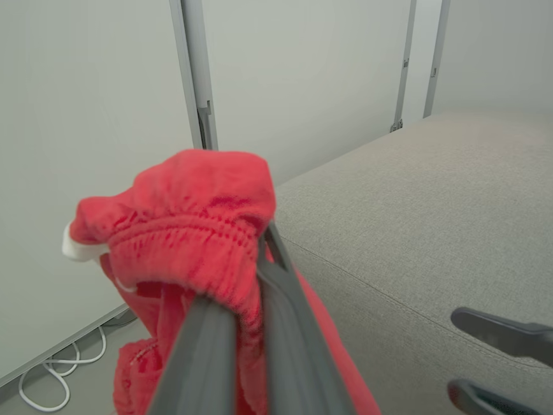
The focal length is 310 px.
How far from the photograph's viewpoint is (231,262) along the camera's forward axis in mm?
74

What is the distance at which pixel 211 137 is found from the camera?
2.581 ft

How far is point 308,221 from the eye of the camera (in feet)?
1.737

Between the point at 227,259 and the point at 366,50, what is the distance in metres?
1.289

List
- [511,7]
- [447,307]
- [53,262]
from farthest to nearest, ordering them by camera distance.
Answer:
1. [511,7]
2. [53,262]
3. [447,307]

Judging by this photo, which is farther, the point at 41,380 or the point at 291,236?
the point at 41,380

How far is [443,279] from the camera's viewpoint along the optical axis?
396 millimetres

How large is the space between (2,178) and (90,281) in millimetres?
281

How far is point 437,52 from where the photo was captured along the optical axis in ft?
4.295

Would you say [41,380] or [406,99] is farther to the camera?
[406,99]

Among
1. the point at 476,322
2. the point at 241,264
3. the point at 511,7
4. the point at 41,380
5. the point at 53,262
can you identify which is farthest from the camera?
the point at 511,7

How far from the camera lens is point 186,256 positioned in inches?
2.81

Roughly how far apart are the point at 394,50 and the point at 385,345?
127.6cm

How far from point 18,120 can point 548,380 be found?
784 millimetres

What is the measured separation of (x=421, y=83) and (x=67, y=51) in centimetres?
139.8

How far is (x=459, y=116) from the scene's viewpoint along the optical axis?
99.9cm

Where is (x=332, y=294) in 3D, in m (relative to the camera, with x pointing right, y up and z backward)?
(0.079, -0.124, -0.449)

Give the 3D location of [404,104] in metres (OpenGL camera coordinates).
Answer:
(0.620, 0.499, -1.520)

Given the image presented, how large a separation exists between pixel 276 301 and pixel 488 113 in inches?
48.23

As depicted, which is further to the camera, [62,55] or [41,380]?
[41,380]

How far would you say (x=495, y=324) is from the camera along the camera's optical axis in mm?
135

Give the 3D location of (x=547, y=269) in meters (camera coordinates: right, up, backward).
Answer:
(0.339, -0.078, -0.397)

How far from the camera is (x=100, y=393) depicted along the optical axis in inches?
24.91
